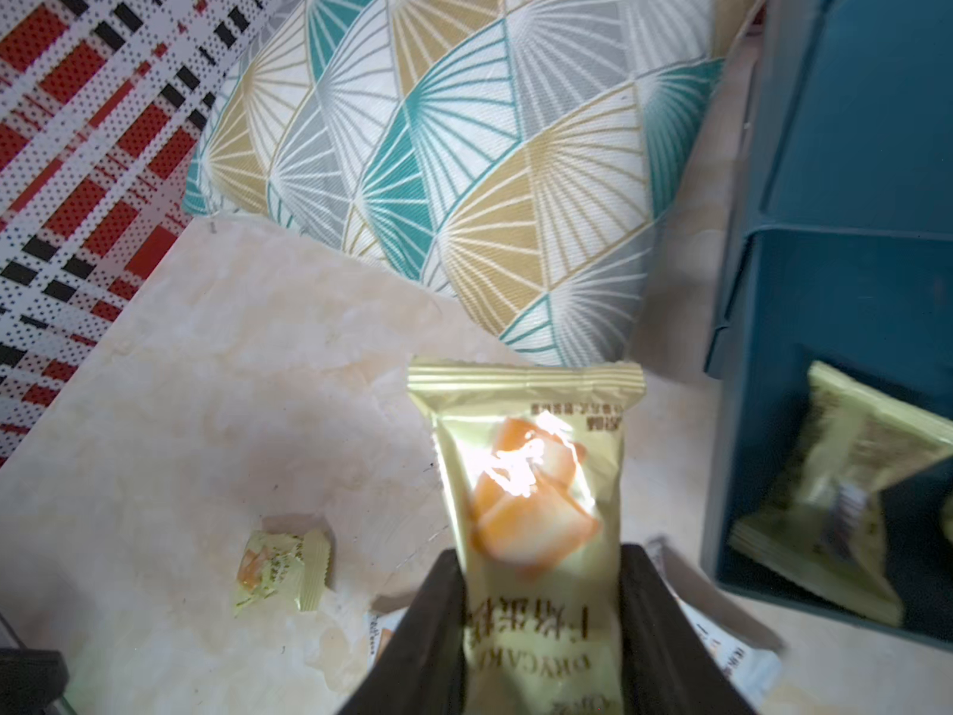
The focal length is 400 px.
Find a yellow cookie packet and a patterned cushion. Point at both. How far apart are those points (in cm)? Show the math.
Yellow cookie packet: at (285, 559), depth ≈ 27.7 cm
Patterned cushion: at (468, 140), depth ≈ 22.4 cm
Gap across the image ≈ 28.0 cm
Depth gap = 27.7 - 22.4 = 5.3 cm
Total distance = sqrt(gap across the image^2 + depth gap^2) = sqrt(28.0^2 + 5.3^2) = 28.5 cm
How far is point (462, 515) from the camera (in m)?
0.09
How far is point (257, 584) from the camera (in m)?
0.28
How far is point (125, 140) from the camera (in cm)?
48.6
